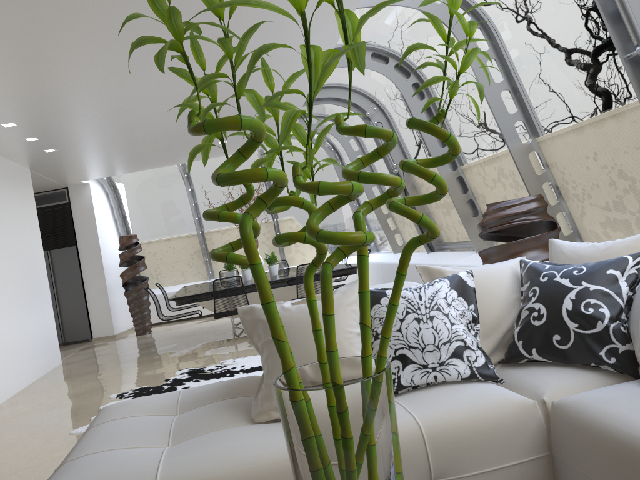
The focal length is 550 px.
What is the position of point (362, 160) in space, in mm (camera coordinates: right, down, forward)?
(80, -148, 1029)

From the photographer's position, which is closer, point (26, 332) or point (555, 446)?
point (555, 446)

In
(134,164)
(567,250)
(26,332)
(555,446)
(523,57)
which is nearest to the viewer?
(555,446)

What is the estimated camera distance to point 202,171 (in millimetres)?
10987

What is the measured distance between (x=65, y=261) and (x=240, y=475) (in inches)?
377

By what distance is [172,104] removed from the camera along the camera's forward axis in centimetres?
607

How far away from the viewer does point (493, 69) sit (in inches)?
200

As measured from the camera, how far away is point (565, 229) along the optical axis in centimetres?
504

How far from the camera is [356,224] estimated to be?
0.99 m

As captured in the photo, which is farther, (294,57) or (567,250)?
(294,57)

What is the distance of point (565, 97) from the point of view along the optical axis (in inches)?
172

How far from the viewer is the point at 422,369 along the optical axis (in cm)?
228

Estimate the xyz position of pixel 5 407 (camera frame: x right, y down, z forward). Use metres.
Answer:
(-3.21, 1.72, 5.67)

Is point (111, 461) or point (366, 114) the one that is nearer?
point (111, 461)

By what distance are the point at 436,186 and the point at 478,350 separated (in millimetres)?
1672

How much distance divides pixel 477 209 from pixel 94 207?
715cm

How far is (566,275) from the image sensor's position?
2359 mm

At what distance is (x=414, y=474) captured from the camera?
192cm

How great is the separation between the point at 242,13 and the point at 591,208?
3.19 metres

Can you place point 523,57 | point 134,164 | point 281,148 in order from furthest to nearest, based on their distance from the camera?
point 134,164
point 523,57
point 281,148

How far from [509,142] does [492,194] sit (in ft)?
3.93

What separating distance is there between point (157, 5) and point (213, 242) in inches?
422

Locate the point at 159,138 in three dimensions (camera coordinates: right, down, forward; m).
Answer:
(-2.20, -1.39, 7.60)
